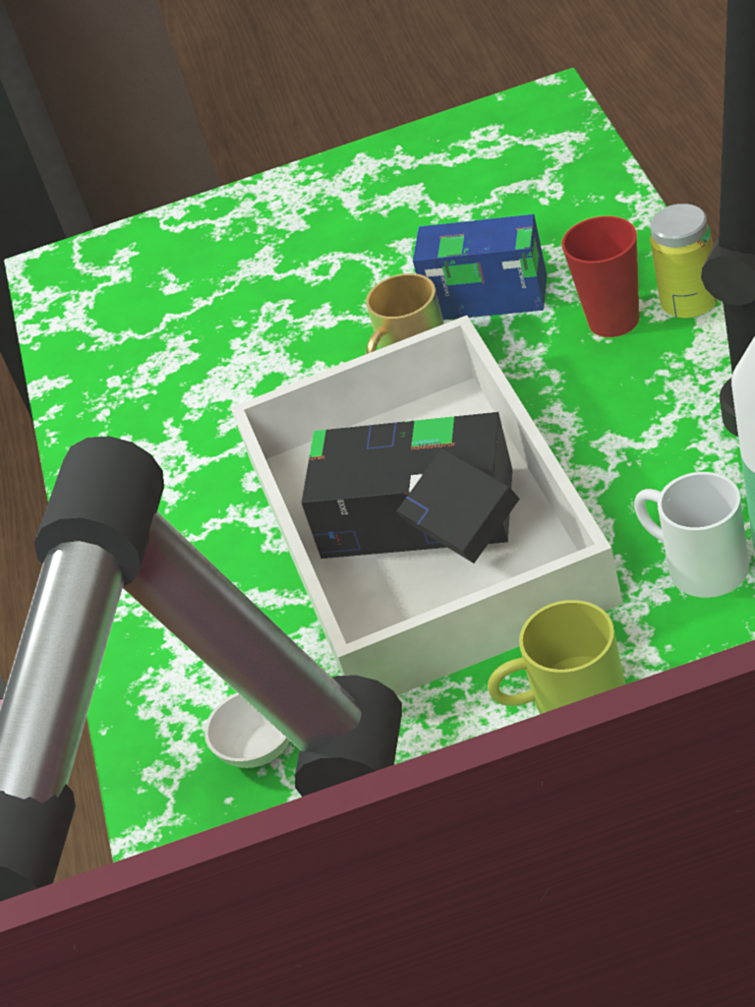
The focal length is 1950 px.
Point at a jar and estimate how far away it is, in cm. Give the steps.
Position in the image: (681, 260)
Endpoints: (676, 205), (692, 317)
Size in the image = sqrt((692 - 676)**2 + (317 - 205)**2) = 113 px
Real size ~ 11.8 cm
Depth = focal length * real size / size in the image = 1950 * 11.8 / 113 = 203.6 cm
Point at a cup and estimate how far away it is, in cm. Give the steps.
Position in the image: (605, 272)
Endpoints: (598, 217), (603, 337)
Size in the image = sqrt((603 - 598)**2 + (337 - 217)**2) = 120 px
Real size ~ 12.4 cm
Depth = focal length * real size / size in the image = 1950 * 12.4 / 120 = 201.5 cm
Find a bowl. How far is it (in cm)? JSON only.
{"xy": [242, 735], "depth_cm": 175.5}
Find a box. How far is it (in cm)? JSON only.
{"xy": [383, 476], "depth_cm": 184.1}
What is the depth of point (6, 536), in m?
2.96
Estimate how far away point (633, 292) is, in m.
2.01
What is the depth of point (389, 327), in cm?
201.4
